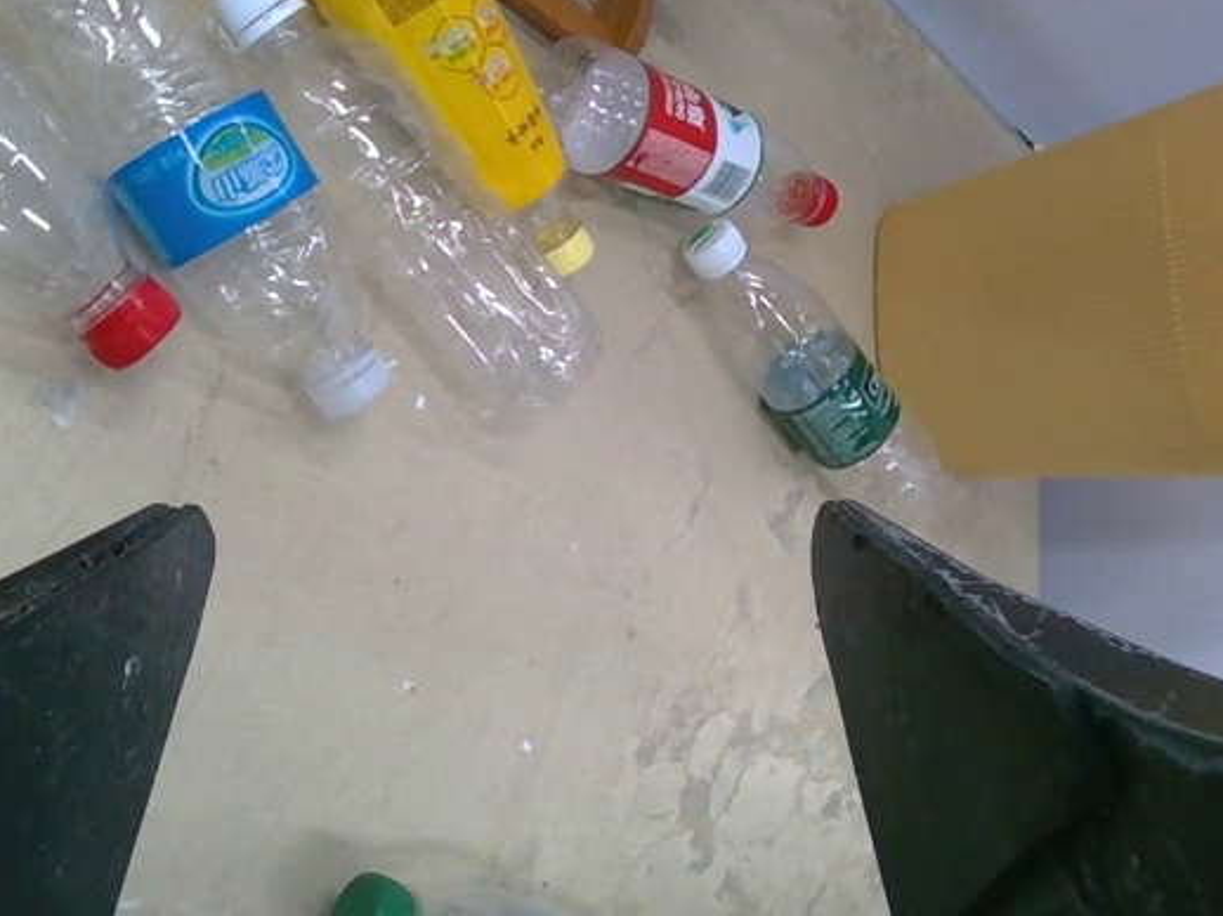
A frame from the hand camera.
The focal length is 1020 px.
The gripper's maximum opening is 5.3 centimetres. Is the blue label at (220, 173) too wide to go between the fingers? Return a boolean. -> false
camera fixed. does the blue label at (220, 173) move left or right to get centred horizontally? -> right
